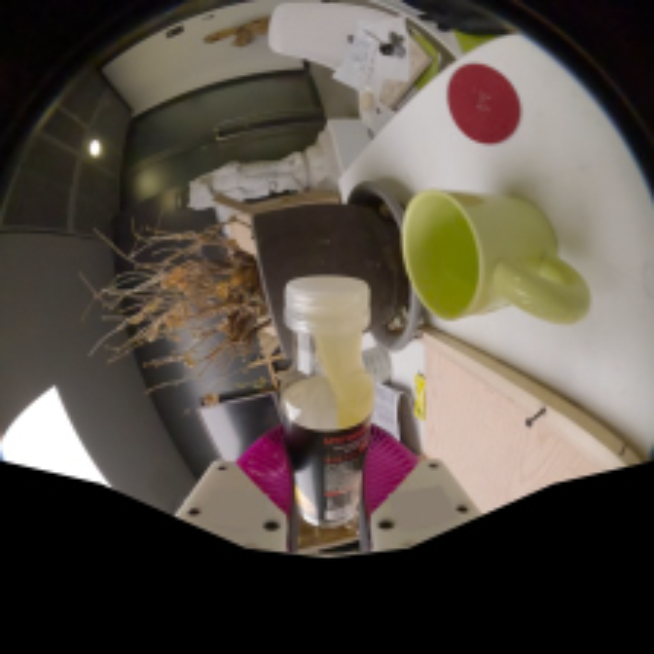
Q1. Tell me the distance from the viewpoint to the spot at pixel (135, 439). Round it.
A1. approx. 6 ft

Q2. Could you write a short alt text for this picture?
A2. A gripper holds a small container with a whitish lid near a mug and a potted dried plant.

Q3. what depth is the spot at pixel (176, 194) at
Round it.
A3. approx. 7 ft

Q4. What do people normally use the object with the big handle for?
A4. It is a mug, normally used for drinking beverages such as coffee or tea.

Q5. how far is the spot at pixel (135, 439) from the small bottle @ (328, 395) in real life
Round it.
A5. approx. 9 ft

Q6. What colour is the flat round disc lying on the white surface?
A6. Dark red

